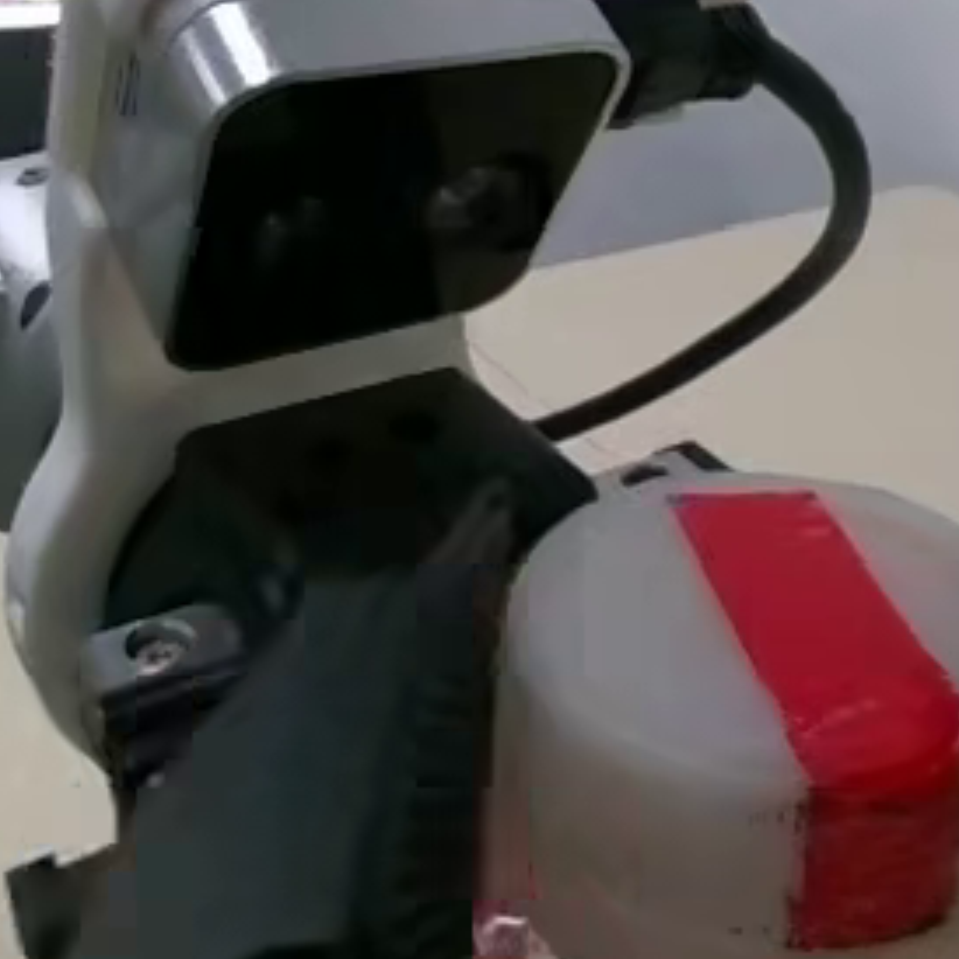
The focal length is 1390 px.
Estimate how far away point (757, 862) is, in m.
0.080
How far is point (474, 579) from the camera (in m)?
0.084
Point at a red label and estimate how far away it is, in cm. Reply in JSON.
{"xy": [876, 726], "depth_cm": 8.1}
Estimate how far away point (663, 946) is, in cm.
8.5
